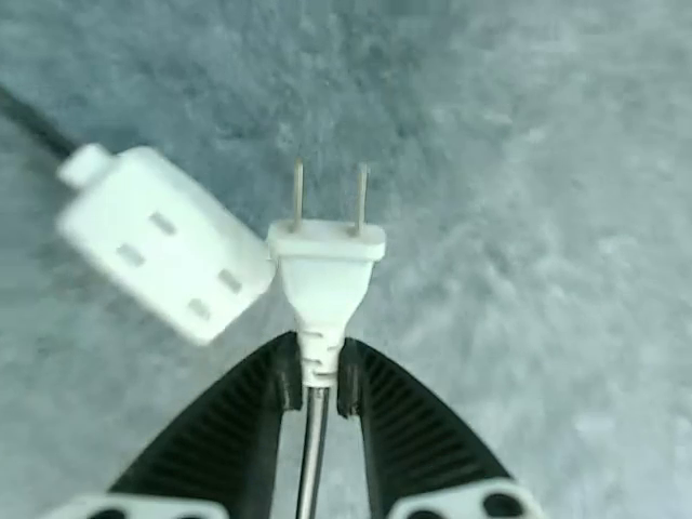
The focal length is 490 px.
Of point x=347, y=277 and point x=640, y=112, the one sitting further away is point x=640, y=112.
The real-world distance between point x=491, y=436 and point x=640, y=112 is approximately 11.3 cm.
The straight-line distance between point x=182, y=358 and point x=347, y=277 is 7.3 cm.
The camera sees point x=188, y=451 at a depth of 8.7 cm.
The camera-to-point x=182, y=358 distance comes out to 15.3 cm.
